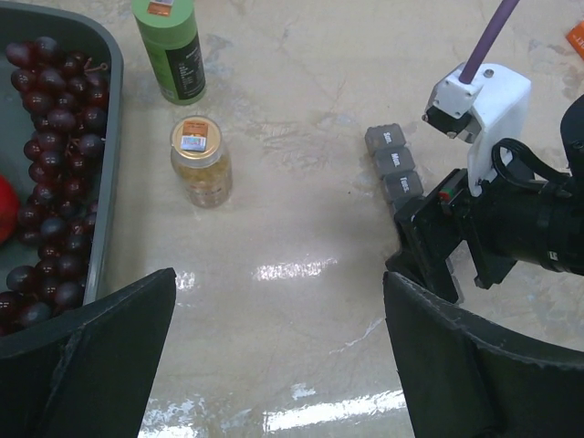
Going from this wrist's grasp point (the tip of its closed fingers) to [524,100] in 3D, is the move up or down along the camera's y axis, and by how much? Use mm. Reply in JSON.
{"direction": "up", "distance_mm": 100}

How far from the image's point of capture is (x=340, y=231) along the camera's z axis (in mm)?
367

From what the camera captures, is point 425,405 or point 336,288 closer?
point 425,405

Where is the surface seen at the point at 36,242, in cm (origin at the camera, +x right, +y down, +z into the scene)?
(-22.6, 1.8, 30.5)

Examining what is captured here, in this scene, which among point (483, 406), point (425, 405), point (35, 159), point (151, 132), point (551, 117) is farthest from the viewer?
point (551, 117)

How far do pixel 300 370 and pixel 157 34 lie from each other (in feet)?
1.033

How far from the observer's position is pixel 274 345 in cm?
32.6

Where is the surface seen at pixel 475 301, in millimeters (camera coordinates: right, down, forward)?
(183, 82, 364)

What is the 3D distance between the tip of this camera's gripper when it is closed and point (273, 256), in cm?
20.2

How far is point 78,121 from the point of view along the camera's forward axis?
1.043 feet

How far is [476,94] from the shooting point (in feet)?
0.664

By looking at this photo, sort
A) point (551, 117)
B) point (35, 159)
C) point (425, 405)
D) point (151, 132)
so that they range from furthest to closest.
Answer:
point (551, 117), point (151, 132), point (35, 159), point (425, 405)

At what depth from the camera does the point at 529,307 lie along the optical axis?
37.0cm

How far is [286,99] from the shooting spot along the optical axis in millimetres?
404

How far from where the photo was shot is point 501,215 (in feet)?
0.779

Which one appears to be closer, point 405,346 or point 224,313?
point 405,346

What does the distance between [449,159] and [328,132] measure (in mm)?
144

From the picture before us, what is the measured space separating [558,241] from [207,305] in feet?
0.901

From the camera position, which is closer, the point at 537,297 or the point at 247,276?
the point at 247,276

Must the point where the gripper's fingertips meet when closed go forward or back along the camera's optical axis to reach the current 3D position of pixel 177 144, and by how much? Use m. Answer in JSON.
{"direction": "forward", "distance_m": 0.121}

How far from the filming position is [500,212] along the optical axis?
23.8 cm

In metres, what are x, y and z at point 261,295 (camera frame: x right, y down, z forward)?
(-0.035, 0.069, 0.337)

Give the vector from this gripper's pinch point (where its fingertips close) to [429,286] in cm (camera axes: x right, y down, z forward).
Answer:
(10.6, 2.4, 11.6)

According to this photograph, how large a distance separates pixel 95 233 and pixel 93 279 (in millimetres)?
36

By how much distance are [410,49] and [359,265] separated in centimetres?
29.0

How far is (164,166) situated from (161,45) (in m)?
0.114

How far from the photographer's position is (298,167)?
381 millimetres
